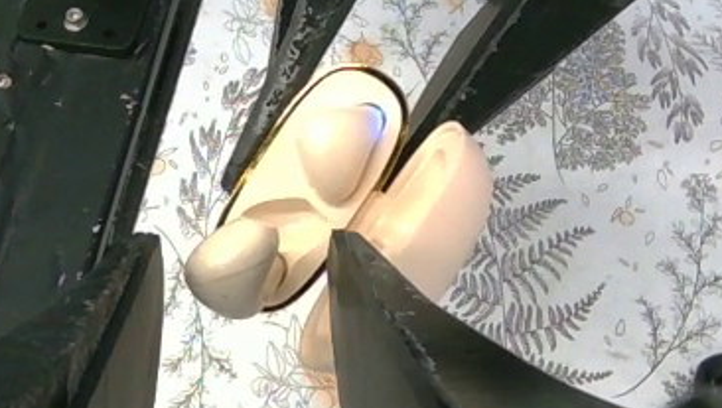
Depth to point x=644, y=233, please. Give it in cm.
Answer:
44.5cm, roughly.
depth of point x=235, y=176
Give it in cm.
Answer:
17.9cm or so.
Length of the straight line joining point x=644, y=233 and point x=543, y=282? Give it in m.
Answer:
~0.060m
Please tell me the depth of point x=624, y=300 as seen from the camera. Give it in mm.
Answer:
428mm or so.
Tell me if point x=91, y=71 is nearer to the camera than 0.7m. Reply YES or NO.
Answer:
YES.
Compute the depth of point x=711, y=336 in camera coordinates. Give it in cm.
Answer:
I'd estimate 42.4cm.
